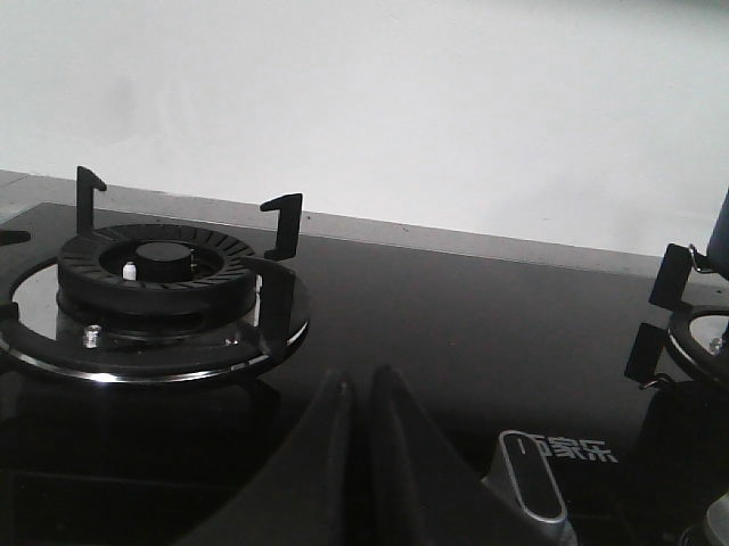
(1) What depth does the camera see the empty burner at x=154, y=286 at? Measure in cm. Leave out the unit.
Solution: 30.0
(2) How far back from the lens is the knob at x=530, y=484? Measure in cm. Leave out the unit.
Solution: 18.4
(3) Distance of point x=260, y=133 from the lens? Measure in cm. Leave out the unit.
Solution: 57.3
